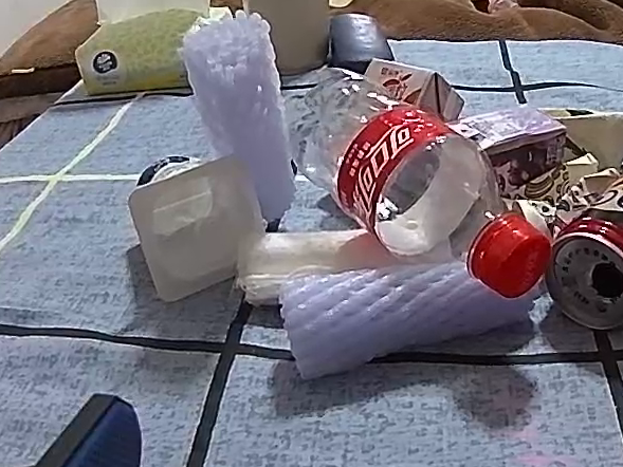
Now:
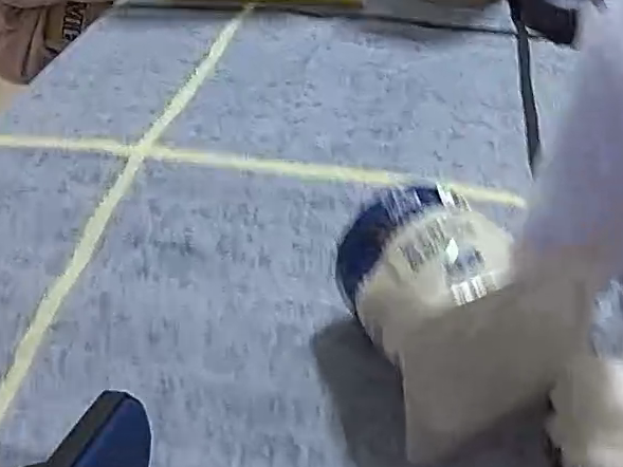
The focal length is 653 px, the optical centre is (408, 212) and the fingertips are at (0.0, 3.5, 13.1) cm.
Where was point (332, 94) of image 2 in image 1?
[178, 139]
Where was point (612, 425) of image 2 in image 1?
[261, 262]
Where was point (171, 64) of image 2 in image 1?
[83, 135]
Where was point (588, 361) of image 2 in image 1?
[255, 234]
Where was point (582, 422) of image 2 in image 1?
[245, 264]
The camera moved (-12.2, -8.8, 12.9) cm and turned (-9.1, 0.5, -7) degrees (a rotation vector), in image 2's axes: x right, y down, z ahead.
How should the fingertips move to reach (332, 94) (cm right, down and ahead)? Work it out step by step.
In image 1: (178, 139)
Lens distortion: too large to triangulate
Depth by eye: about 30.3 cm
Right of the camera = (x - centre x) * depth / focal length = (332 - 408) * 30.3 / 653 = -3.5 cm
Down from the camera = (y - centre y) * depth / focal length = (94 - 212) * 30.3 / 653 = -5.5 cm
From the fingertips = (right, down, depth) - fingertips = (-3.5, -5.5, 30.3) - (0.0, 3.5, 13.1) = (-3.5, -9.0, 17.2) cm
If I closed now, would that point be between the fingertips? no
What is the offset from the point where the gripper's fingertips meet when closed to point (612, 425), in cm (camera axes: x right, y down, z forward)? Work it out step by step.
In image 1: (261, 262)
Lens distortion: significant, but it mostly cancels in the depth
With the camera's turn undone = (261, 262) rotated by (9.1, -0.5, 7) degrees = (256, 140)
Shift in x = 256 - 612 = -356 px
Pixels from centre = 256 - 408 = -152 px
Depth = (focal length * move right - pixels from centre * move ahead) / shift = (653 * (-12.2) - (-152) * 12.9) / (-356) = (-7966.6 - (-1960.8)) / (-356) = -6005.8 / (-356) = 16.9 cm
Right of the camera: about 5.7 cm
Down from the camera: about 5.9 cm
From the fingertips = (right, down, depth) - fingertips = (5.7, 5.9, 16.9) - (0.0, 3.5, 13.1) = (5.7, 2.4, 3.8) cm
If I closed now, would that point be between the fingertips? no
